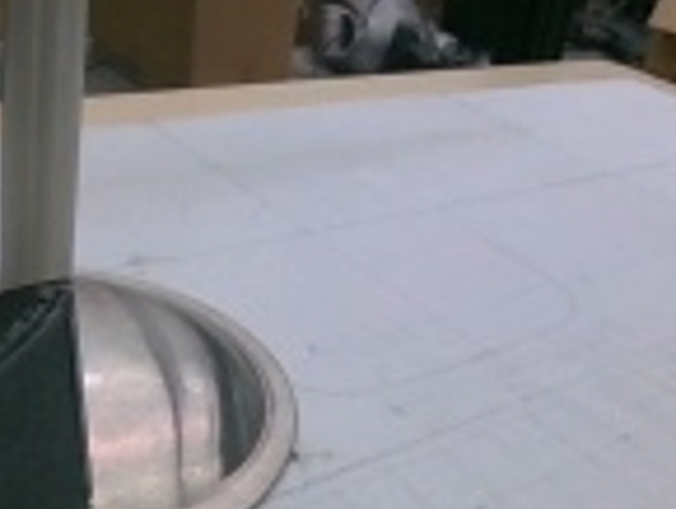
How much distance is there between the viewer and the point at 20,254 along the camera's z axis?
25.5cm

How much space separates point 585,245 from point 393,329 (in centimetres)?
13.5

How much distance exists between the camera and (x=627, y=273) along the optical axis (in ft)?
1.39

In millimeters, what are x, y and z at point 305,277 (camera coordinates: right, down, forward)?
(-12, 9, 373)

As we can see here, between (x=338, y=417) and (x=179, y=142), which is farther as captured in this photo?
(x=179, y=142)

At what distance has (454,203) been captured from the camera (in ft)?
1.52

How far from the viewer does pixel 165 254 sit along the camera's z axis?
0.37 metres

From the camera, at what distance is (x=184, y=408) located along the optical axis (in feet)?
0.92

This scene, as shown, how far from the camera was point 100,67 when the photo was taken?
2489mm

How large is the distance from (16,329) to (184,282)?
0.27 m

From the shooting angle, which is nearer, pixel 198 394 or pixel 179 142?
pixel 198 394

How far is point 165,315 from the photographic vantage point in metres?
0.32

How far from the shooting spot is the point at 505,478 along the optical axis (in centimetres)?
28.3

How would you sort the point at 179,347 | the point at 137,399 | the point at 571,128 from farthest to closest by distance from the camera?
the point at 571,128 → the point at 179,347 → the point at 137,399

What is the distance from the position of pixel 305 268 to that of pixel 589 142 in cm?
26.0

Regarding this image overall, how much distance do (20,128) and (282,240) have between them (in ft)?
0.56

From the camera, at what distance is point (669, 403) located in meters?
0.33

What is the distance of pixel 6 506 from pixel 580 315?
32.5cm

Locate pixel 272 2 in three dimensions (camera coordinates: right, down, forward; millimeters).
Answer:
(-143, -556, 2257)

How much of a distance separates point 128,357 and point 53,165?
0.07 m

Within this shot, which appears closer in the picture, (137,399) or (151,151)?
(137,399)

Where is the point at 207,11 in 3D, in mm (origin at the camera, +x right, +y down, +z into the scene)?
(-277, -516, 2176)

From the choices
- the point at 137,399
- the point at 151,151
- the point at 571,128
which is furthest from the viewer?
the point at 571,128
